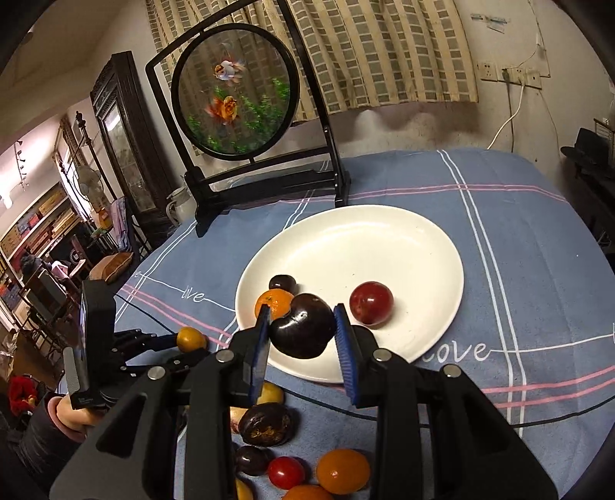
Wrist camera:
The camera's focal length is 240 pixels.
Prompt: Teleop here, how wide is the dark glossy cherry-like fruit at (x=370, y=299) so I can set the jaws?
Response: about 4.0 cm

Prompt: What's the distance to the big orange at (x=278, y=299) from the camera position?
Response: about 23.1 cm

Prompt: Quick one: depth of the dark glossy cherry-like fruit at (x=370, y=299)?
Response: about 20.0 cm

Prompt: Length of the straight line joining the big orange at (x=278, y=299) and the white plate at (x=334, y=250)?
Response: about 12.1 cm

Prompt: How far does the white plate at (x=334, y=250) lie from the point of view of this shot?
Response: about 32.1 cm

